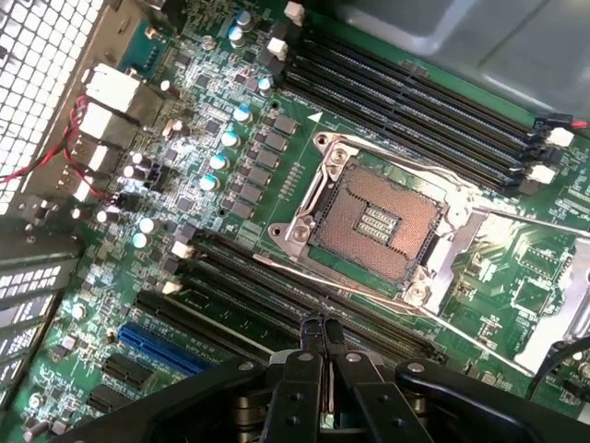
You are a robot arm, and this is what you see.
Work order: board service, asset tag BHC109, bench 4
Q: Report the depth value at the point at (225, 313). Round it.
A: Somewhere near 18 cm.
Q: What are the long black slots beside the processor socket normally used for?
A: They normally hold memory modules that the computer uses while it runs.
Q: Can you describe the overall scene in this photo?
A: The photo looks down into a computer case with a green motherboard full of electronic components. Long dark slots run on both sides of a square socket held in a metal frame. A black gripper reaches in from the bottom edge, and red and black wires show at the left.
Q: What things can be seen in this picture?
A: A green motherboard, a processor socket, long black slots, a blue slot, small capacitors, red and black wires, metal mesh and a black gripper.
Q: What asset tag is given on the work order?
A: BHC109
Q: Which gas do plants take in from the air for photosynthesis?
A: Carbon dioxide
